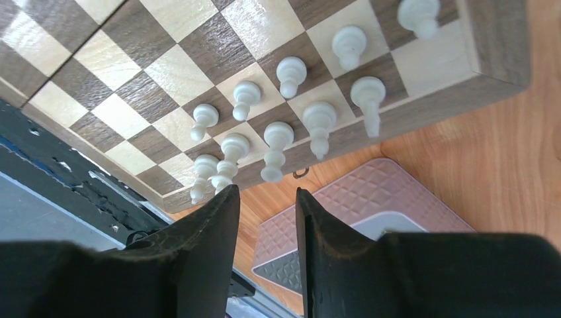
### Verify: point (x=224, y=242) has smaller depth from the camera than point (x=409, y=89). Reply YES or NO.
YES.

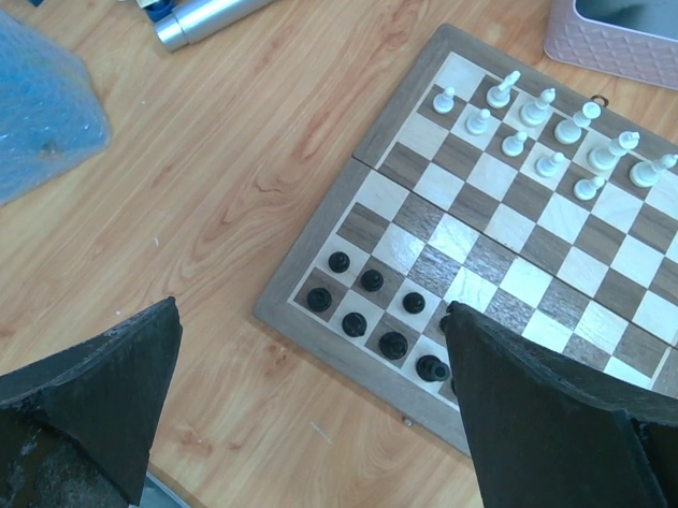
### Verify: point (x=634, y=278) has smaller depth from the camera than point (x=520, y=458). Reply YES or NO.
NO.

